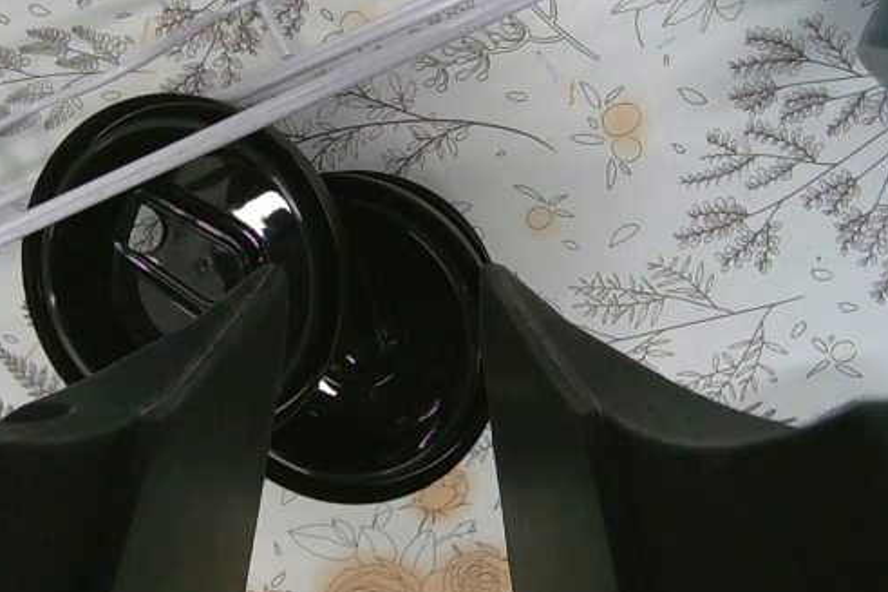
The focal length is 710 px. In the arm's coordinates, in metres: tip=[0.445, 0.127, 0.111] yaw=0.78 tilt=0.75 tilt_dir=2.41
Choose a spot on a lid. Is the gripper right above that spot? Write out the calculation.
Lid: at (396, 411)
Spot straight below the gripper: (390, 251)
Offset right in the image ≈ 0.002 m
Offset up in the image ≈ -0.044 m
Image right, in the arm's axes = (cos(yaw), sin(yaw)) = (cos(0.78), sin(0.78)) = (0.711, 0.703)
Image up, in the arm's axes = (-sin(yaw), cos(yaw)) = (-0.703, 0.711)
Move = offset right * image right + offset up * image up = 0.002 * (0.711, 0.703) + (-0.044) * (-0.703, 0.711) = (0.032, -0.030) m
New position = tip + move = (0.445, 0.127) + (0.032, -0.030) = (0.477, 0.097) m
Distance to move = sqrt(0.032^2 + (-0.030)^2) = 0.044 m
Lined up (within 0.02 m)? 0.044 >= 0.02, so no
